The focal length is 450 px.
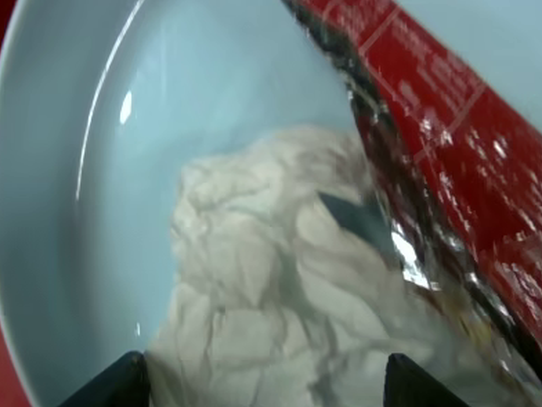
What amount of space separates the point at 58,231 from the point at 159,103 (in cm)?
3.5

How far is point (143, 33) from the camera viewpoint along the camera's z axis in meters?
0.09

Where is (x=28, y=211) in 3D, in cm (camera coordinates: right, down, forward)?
(-4.9, 0.2, 8.9)

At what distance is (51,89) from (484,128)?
84mm

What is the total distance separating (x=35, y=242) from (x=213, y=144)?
4.2 centimetres

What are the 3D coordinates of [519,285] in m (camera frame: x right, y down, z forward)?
(0.049, 0.016, 0.088)

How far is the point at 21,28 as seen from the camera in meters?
0.08

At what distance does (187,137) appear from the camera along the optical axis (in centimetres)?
9.5

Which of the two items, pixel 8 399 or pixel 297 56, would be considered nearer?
pixel 297 56

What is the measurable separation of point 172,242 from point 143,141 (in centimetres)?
2.3

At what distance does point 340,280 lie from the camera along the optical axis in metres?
0.09

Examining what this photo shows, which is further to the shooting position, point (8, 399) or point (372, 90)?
point (8, 399)

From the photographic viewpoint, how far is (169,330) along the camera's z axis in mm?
98

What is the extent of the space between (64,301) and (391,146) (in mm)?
76

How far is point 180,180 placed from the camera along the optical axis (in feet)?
0.32

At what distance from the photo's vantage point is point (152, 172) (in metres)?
0.10

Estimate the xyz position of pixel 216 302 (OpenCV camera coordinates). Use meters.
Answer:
(-0.011, 0.021, 0.094)

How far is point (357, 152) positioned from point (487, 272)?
3.5 centimetres

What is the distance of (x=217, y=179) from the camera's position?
95 mm

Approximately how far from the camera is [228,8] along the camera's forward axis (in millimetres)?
89
